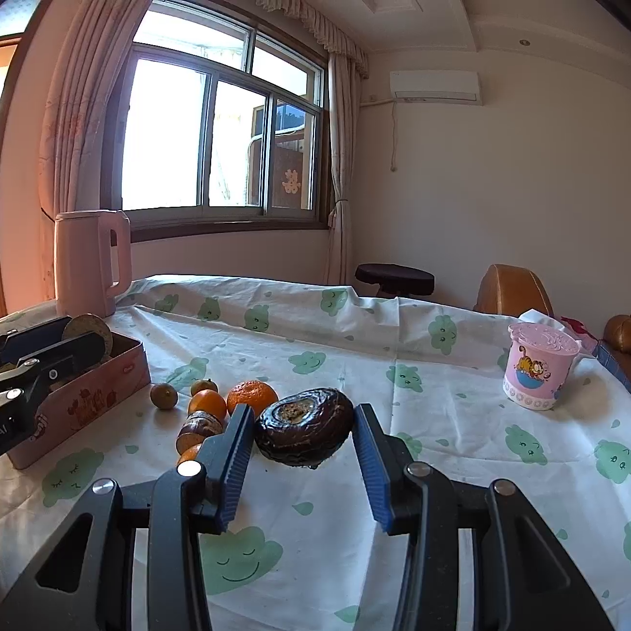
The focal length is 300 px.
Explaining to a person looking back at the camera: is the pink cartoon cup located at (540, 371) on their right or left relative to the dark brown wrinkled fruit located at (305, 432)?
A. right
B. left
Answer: B.
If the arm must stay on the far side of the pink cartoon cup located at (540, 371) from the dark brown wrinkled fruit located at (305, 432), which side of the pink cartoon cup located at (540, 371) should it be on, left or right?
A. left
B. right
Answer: B.
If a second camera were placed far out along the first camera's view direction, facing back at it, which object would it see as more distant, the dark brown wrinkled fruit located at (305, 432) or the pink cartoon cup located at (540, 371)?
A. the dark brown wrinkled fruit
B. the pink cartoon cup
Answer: A.
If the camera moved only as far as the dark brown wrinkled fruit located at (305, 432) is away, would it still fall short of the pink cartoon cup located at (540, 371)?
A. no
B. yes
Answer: B.
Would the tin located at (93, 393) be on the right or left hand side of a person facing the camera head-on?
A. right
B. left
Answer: A.
